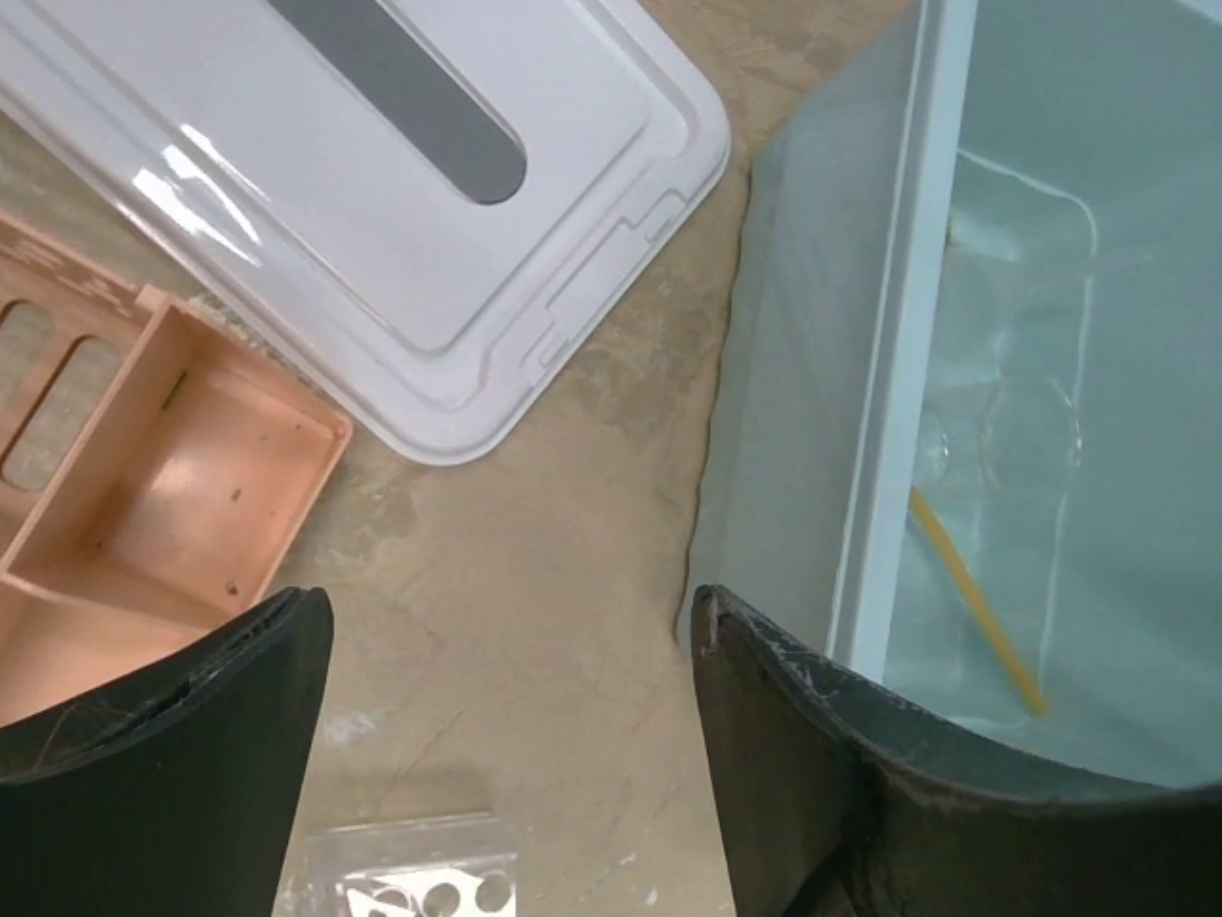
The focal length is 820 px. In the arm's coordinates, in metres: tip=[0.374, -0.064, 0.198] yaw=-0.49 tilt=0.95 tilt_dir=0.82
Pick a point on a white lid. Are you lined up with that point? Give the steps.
White lid: at (231, 109)
Spot straight below the gripper: (367, 560)
Error right in the picture ≈ -0.055 m
Error up in the picture ≈ 0.162 m
Picture right, in the arm's axes = (cos(yaw), sin(yaw)) = (cos(-0.49), sin(-0.49)) = (0.882, -0.471)
Picture up, in the arm's axes = (-sin(yaw), cos(yaw)) = (0.471, 0.882)
Move = error right × picture right + error up × picture up = -0.055 × (0.882, -0.471) + 0.162 × (0.471, 0.882) = (0.028, 0.169) m
Target = tip + move = (0.374, -0.064) + (0.028, 0.169) = (0.402, 0.105) m
Length of the move = √(0.028² + 0.169²) = 0.171 m
Lined up (within 0.02 m)? 0.171 ≥ 0.02, so no
